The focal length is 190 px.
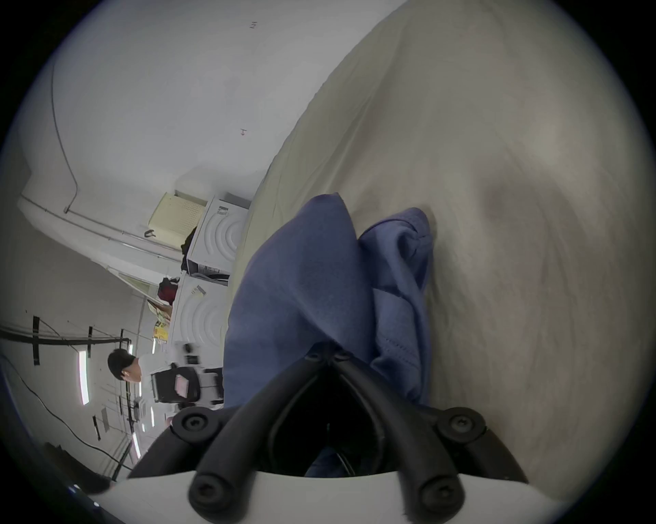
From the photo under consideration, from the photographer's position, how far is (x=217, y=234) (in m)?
1.236

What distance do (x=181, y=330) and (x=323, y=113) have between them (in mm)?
1288

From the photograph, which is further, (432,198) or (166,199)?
(166,199)

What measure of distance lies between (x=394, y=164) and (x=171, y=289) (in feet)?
4.505

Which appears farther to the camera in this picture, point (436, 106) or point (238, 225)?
point (238, 225)

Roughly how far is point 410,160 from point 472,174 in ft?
0.150

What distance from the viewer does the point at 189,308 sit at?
3.243 feet

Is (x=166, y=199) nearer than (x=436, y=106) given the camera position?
No

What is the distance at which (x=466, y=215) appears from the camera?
70mm

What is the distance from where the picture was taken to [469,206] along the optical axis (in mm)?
69

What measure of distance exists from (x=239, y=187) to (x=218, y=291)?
83.9 cm

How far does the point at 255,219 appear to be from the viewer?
28.16 inches

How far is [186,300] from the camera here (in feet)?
3.255

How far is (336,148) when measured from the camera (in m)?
0.209

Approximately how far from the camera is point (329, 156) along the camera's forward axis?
0.721 ft

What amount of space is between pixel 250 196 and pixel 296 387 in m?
1.673

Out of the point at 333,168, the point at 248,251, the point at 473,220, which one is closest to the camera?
the point at 473,220

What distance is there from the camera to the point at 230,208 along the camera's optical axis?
1369mm

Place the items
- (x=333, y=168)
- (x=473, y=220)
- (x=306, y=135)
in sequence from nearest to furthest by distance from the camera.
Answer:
(x=473, y=220), (x=333, y=168), (x=306, y=135)

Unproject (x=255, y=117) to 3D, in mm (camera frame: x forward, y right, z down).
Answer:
(852, -412, -827)

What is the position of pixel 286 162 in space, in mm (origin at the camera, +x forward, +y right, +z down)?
(496, -117, -283)

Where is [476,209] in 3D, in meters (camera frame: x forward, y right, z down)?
(0.066, 0.064, -0.023)

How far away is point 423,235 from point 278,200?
1.227 ft
